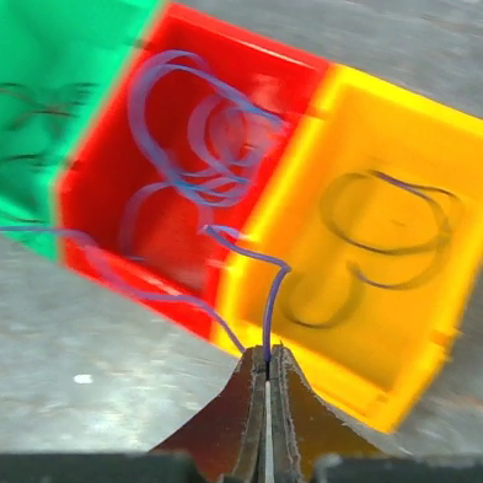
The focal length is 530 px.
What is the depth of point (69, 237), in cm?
34.1
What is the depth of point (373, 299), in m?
0.358
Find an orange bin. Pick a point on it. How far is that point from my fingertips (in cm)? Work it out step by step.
Where the fingertips would meet: pixel (268, 357), depth ≈ 14.9 cm
Orange bin: pixel (382, 245), depth ≈ 36.4 cm
Ahead = object depth - fingertip depth = 36.4 - 14.9 = 21.5 cm
Right of the fingertips ≈ 7.6 cm
Down from the fingertips ≈ -5.2 cm
Straight-line distance = √(ahead² + right² + down²) = √(21.5² + 7.6² + (-5.2)²) = 23.4 cm
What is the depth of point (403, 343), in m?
0.349
